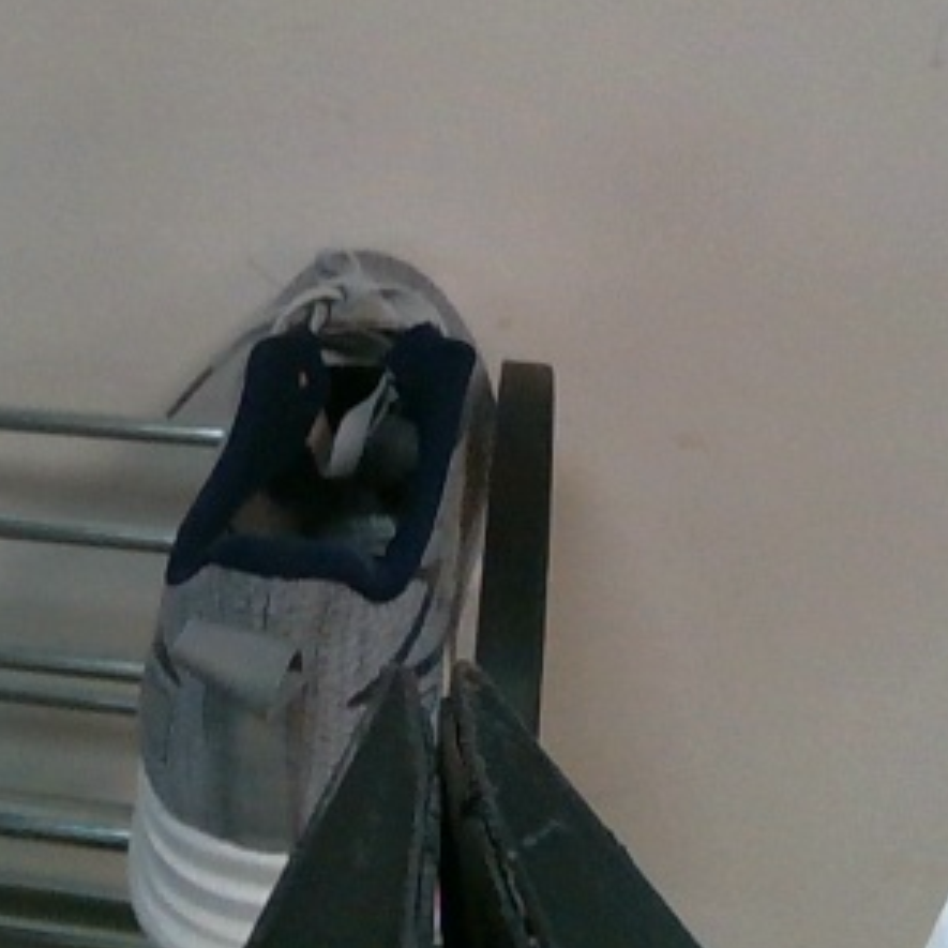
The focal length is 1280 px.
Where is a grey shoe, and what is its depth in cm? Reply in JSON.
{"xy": [300, 586], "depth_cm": 27.8}
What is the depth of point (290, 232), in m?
0.476
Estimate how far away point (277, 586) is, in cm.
27.9
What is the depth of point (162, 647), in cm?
29.4
